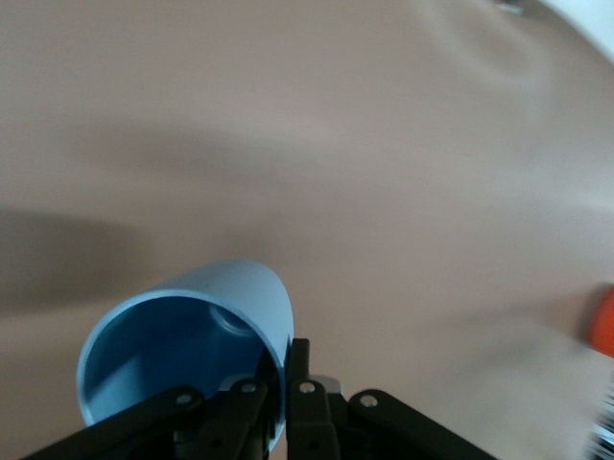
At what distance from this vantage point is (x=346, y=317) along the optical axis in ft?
1.444

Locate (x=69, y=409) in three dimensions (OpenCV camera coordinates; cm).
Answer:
(-18.9, 13.8, 29.0)

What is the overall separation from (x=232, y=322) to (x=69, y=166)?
0.503ft

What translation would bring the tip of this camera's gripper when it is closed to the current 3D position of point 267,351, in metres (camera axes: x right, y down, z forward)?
(-0.007, -0.016, -0.017)

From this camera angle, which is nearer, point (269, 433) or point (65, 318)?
point (269, 433)

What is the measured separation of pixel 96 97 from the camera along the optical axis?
0.801ft

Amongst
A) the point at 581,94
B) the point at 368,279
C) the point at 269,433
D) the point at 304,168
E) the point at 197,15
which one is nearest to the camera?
the point at 269,433

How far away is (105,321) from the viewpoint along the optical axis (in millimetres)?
124

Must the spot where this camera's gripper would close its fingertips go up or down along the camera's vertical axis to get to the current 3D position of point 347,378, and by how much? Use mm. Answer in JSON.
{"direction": "down", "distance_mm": 122}

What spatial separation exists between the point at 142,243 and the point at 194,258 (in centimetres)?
4.4

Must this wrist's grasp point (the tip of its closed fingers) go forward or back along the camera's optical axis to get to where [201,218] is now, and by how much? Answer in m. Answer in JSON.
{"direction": "forward", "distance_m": 0.144}

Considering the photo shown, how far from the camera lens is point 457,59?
420 mm

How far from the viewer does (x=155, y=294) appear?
12.0 cm

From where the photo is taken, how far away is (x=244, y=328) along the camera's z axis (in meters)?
0.220

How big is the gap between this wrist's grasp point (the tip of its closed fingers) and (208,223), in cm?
18.1

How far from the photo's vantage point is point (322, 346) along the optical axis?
431 mm

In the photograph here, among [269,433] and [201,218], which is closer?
[269,433]

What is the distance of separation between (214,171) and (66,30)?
0.128 metres

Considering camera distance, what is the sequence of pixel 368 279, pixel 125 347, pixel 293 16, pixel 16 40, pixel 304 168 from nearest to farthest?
1. pixel 125 347
2. pixel 16 40
3. pixel 293 16
4. pixel 304 168
5. pixel 368 279

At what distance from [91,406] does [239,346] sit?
3.52 inches

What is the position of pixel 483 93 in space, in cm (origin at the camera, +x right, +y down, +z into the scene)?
(21.7, -17.7, 46.3)

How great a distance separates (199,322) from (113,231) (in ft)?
0.400

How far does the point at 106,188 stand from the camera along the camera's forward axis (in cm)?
26.2

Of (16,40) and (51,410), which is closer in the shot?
(16,40)

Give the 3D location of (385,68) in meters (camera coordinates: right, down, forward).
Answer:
(0.075, -0.165, 0.369)

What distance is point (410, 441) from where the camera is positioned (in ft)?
0.305

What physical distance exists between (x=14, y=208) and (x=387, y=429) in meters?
0.260
